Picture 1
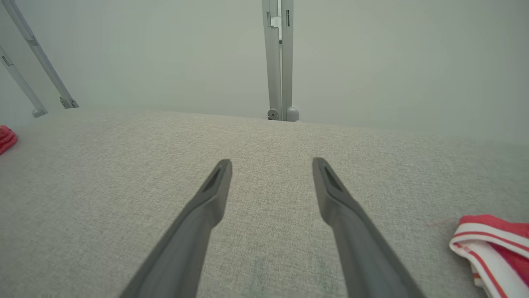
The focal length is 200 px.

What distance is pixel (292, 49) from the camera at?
54.5 cm

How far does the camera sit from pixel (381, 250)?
6.0 cm

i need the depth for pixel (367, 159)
24.9 cm

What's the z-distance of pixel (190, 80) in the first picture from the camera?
67.9 cm

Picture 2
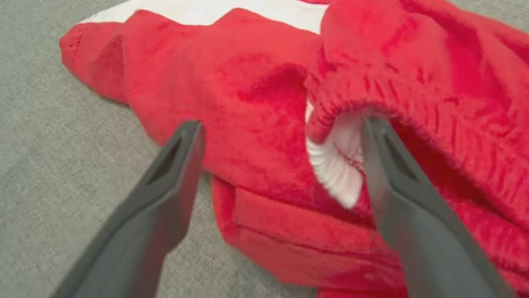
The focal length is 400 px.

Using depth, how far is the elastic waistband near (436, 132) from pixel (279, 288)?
8.3 cm

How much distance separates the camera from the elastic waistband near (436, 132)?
10.4 cm

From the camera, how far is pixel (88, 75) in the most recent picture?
22.8 cm

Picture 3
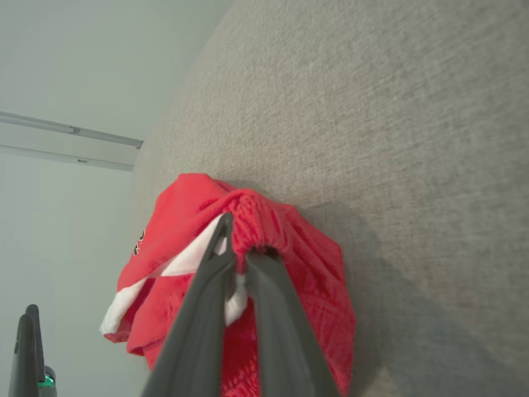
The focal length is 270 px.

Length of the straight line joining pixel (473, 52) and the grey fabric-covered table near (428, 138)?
3.1 cm

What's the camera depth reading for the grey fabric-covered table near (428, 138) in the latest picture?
10.3 cm

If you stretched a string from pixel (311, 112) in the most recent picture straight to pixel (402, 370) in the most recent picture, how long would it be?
11.9 cm

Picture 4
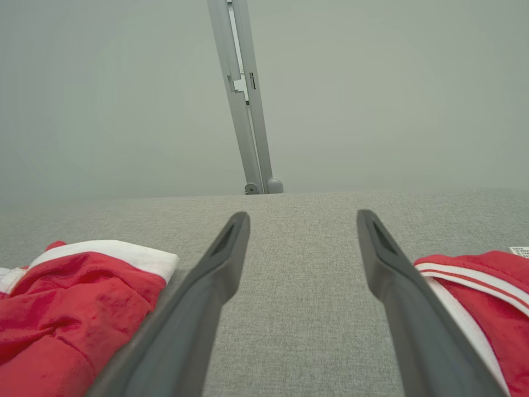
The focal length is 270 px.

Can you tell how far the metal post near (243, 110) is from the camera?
64.3 cm

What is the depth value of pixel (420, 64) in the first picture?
47.5 cm

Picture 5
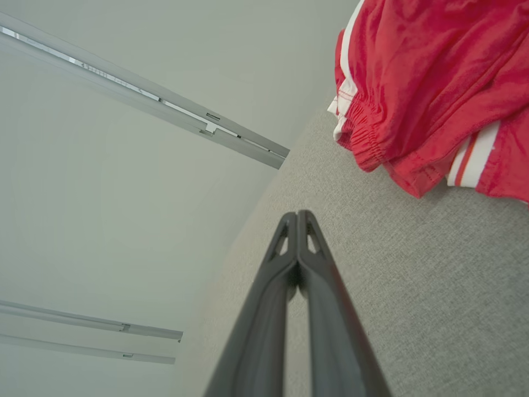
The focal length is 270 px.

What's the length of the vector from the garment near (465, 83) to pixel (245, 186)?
74.6 cm

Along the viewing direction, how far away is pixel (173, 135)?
76.3 cm

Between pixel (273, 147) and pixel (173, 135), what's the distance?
28.1 cm

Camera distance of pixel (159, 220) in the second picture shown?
8.0 cm

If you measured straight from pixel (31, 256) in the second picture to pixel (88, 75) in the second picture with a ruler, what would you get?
10.1 cm

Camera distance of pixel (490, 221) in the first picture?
14.5 cm

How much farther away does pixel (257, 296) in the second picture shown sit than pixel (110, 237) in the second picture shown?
7.9 cm

